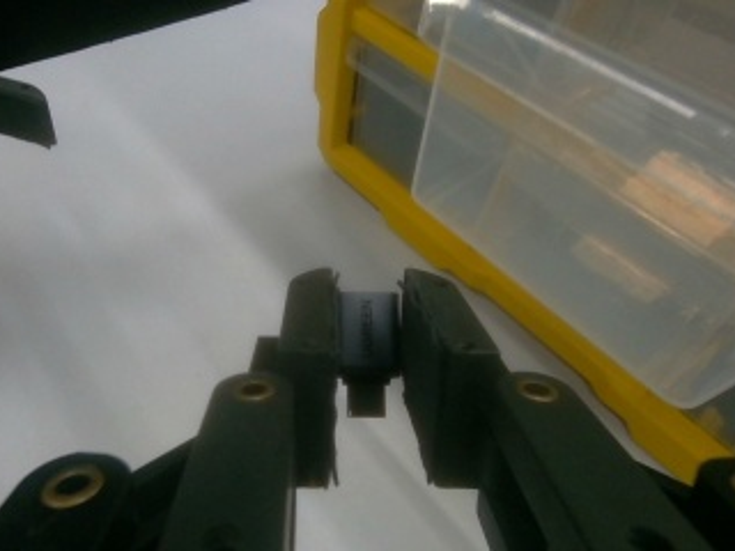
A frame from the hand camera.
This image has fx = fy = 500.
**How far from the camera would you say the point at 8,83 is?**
18.6 centimetres.

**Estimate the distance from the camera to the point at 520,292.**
29.3 centimetres.

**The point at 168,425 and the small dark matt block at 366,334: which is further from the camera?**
The point at 168,425.

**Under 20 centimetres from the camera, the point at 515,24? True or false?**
True.

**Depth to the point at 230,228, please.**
32.5 centimetres.

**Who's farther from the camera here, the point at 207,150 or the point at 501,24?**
The point at 207,150.

